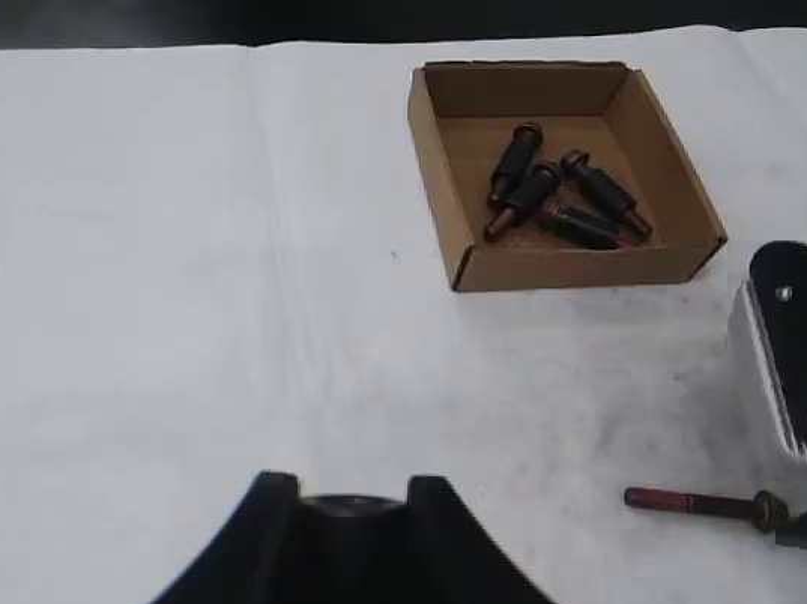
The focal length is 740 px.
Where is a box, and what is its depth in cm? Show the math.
Location: (463, 167)
Edge pixels: (422, 178), (694, 168)
Size in pixels = sqrt((694 - 422)^2 + (178 - 168)^2) = 272 px
Actual size: about 16.2 cm
Distance = focal length * actual size / size in pixels = 740 * 16.2 / 272 = 44.1 cm
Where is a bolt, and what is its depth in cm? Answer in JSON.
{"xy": [696, 504], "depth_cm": 35.8}
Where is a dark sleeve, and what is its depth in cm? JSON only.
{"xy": [350, 526], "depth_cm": 10.5}
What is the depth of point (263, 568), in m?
0.086
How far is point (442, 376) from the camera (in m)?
0.395
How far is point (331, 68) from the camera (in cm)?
53.0
